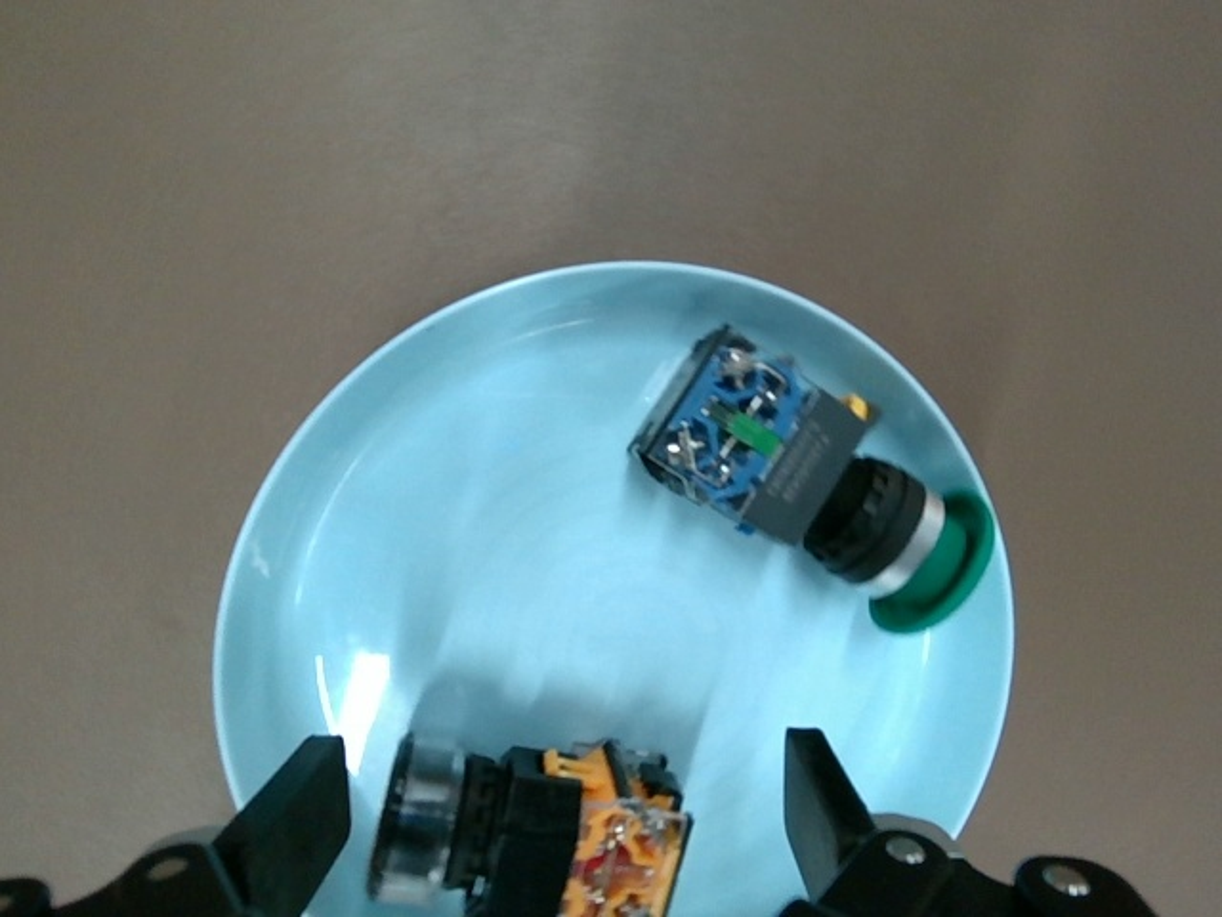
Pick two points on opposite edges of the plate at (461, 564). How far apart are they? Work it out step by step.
Real size ≈ 17.9 cm
Edges: (224, 589), (1011, 589)
Apparent size = 1011 - 224 = 787 px
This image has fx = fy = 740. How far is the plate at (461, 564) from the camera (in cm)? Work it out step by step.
Depth = focal length · real size / apparent size = 740 · 17.9 / 787 = 16.8 cm
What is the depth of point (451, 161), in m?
0.171
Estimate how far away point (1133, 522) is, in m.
0.202
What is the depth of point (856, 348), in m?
0.167
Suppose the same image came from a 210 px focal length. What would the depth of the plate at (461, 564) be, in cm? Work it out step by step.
Depth = focal length · real size / apparent size = 210 · 17.9 / 787 = 4.8 cm
